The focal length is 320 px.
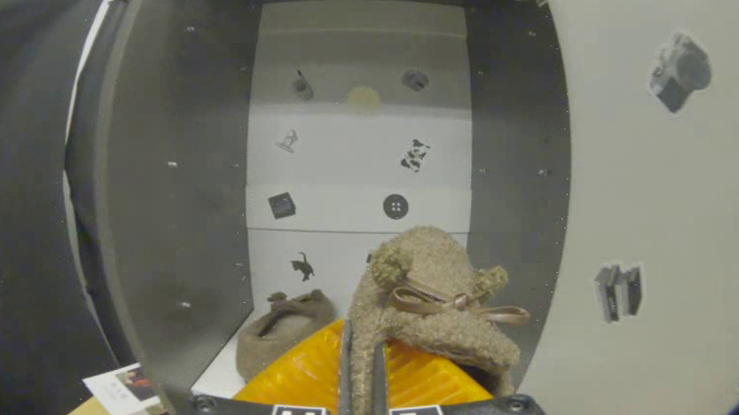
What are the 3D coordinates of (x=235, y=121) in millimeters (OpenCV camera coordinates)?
(-191, -141, 415)

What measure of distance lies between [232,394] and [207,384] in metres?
0.037

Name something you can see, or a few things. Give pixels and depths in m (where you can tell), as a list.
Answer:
- pale back panel (357, 163): 0.479 m
- fuzzy brown shoe (432, 300)
- small booklet (128, 391): 0.403 m
- shoe cabinet (166, 163): 0.258 m

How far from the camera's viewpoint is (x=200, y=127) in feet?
1.043

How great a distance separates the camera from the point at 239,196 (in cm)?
45.4

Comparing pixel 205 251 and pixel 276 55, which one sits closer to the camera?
pixel 205 251

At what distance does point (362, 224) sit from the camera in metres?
0.491

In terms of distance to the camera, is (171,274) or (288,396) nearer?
(288,396)

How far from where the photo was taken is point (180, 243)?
28.8 cm

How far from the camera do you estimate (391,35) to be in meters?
0.450

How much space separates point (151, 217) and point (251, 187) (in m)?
0.247

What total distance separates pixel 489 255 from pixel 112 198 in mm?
426

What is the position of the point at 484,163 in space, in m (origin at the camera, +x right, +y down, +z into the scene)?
(0.161, -0.071, 0.428)

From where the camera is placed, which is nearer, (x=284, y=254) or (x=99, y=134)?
(x=99, y=134)

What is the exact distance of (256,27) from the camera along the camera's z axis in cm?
42.6

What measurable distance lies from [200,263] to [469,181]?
0.400 metres

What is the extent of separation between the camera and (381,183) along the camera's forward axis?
483 millimetres

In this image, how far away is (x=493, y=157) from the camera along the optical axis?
0.398 metres
